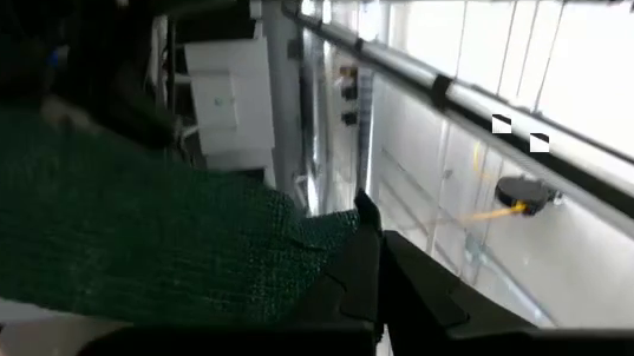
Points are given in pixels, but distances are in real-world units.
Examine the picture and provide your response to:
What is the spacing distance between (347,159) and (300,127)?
826 mm

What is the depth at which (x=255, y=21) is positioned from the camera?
419.1 cm

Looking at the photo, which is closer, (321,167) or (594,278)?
(594,278)

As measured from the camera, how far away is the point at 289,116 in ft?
16.624

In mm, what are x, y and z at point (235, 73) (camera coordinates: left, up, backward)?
(930, 1205, -4469)

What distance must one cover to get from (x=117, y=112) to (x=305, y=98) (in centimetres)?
489.6

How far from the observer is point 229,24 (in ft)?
13.590

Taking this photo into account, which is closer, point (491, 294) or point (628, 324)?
point (628, 324)

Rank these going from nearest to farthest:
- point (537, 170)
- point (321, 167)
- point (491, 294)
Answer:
1. point (537, 170)
2. point (491, 294)
3. point (321, 167)

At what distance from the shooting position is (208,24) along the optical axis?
4092 mm

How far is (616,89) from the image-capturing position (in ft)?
5.063

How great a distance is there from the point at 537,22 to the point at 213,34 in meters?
3.271

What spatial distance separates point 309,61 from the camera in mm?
4781

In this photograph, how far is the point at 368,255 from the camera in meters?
0.083

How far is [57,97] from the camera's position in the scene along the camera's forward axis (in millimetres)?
163

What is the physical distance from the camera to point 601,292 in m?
2.044

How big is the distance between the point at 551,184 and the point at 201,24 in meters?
3.840

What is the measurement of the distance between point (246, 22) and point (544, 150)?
12.026 feet

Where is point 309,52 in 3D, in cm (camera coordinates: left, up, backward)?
(7.8, 155.3, -472.4)

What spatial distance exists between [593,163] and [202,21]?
3.929 metres

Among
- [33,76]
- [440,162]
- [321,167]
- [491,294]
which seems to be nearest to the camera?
[33,76]

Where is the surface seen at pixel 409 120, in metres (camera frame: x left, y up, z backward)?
(-0.945, 0.583, -3.831)

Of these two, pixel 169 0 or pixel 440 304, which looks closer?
pixel 440 304
